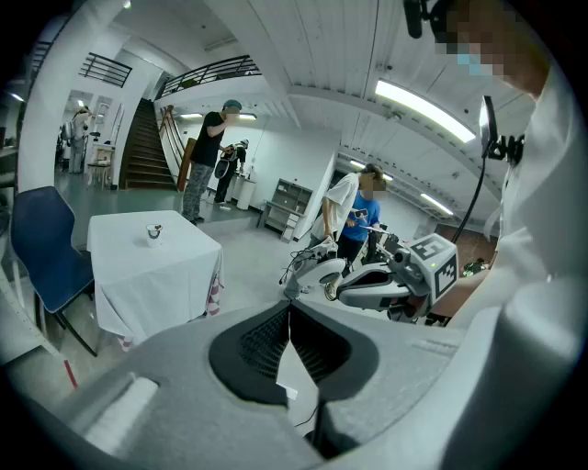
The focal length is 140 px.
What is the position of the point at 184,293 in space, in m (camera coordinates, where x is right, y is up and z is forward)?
(-0.590, -0.326, 0.606)

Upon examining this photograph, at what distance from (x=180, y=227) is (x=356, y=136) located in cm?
374.5

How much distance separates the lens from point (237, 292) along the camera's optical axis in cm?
133.5

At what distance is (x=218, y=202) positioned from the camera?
3.039 m

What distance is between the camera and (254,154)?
3.387m

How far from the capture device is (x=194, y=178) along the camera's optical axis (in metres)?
1.342

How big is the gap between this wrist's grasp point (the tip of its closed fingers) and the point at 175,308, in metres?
0.883

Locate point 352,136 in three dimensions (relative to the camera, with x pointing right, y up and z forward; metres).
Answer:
(1.445, 2.372, 2.816)

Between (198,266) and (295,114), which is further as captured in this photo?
(295,114)

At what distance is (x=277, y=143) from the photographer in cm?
321.6

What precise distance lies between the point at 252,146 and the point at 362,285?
4202mm

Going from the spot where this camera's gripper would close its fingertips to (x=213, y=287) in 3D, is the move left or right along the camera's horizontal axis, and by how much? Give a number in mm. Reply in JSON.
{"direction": "left", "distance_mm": 530}

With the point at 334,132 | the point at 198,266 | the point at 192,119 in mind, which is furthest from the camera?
the point at 192,119

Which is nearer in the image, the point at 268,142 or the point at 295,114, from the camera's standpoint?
the point at 295,114

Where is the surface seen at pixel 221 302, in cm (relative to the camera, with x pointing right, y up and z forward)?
(-66.0, -64.3, 113.2)

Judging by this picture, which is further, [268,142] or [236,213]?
[268,142]

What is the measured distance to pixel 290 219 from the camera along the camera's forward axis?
3.076 meters

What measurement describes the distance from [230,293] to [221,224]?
1278mm

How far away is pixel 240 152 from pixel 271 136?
106.6 cm

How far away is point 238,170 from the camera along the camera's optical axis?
10.921ft

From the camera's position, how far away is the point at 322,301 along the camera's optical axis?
1.702 meters

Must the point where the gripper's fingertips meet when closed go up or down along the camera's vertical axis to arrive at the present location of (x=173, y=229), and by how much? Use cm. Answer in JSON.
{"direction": "up", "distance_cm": 7.6}

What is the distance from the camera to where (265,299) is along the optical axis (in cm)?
140.8

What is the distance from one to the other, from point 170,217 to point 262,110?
373.1 centimetres

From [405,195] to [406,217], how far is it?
80.5 cm

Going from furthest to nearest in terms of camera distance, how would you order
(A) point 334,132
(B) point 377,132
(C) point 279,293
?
(A) point 334,132 > (B) point 377,132 > (C) point 279,293

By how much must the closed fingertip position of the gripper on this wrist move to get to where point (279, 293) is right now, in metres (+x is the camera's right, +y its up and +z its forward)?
(-0.166, -0.670, 1.481)
